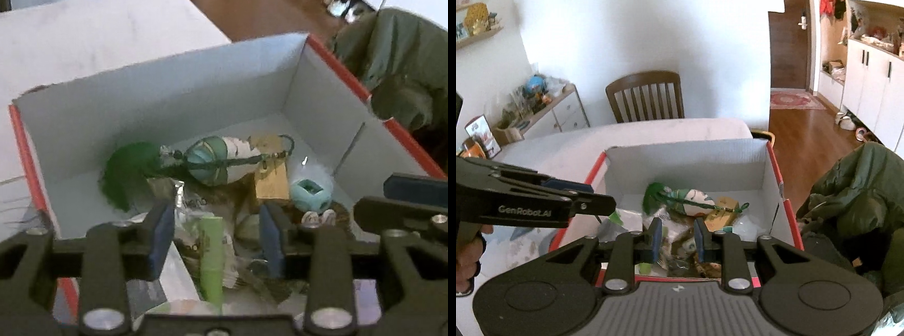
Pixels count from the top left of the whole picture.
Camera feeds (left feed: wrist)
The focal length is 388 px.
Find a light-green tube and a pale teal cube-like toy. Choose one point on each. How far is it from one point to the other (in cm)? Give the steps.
Light-green tube: at (210, 249), depth ≈ 27.2 cm
Pale teal cube-like toy: at (306, 194), depth ≈ 30.9 cm
Gap in the image plane ≈ 8.4 cm
Depth gap = 30.9 - 27.2 = 3.7 cm
Straight-line distance = sqrt(gap in the image plane^2 + depth gap^2) = sqrt(8.4^2 + 3.7^2) = 9.2 cm
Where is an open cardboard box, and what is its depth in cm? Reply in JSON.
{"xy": [176, 97], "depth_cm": 34.1}
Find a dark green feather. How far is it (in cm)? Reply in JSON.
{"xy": [128, 173], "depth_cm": 31.5}
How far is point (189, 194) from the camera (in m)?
0.303
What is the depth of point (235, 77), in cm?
36.4
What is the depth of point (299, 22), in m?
2.090
